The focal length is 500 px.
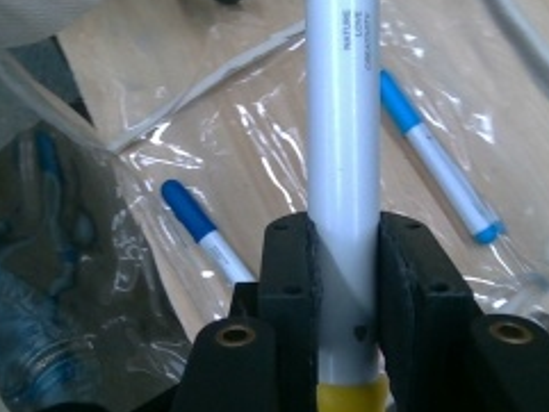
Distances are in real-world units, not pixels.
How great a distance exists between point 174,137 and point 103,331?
14.9 centimetres

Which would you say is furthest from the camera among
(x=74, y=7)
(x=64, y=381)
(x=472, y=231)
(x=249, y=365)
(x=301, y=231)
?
(x=64, y=381)

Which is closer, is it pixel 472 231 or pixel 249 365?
pixel 249 365

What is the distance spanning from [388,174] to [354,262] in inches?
8.99

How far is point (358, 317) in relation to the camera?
0.112 metres

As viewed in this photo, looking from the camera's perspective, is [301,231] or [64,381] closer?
[301,231]

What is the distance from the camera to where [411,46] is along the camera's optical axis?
34.9cm

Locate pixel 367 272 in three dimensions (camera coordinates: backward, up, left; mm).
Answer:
(-114, -15, -22)

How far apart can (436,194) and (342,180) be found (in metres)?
0.231

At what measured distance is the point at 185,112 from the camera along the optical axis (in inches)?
13.79

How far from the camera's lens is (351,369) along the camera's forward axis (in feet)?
0.364

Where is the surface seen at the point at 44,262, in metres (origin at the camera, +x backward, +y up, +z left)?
(-0.400, -0.045, 0.182)

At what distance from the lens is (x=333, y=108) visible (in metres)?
0.115

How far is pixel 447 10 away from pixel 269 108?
14.7cm

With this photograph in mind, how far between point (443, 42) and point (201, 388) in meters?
0.342

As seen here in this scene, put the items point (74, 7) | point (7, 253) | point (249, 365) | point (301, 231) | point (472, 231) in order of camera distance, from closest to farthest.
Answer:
point (249, 365)
point (301, 231)
point (74, 7)
point (472, 231)
point (7, 253)

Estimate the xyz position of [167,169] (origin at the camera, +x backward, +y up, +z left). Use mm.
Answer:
(-344, 25, 73)

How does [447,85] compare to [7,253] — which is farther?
[7,253]

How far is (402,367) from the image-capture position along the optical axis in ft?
0.279

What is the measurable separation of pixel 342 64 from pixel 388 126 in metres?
0.233

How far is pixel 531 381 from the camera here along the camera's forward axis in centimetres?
6.2

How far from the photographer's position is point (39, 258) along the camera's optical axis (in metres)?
0.402

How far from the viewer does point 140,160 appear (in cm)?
34.6
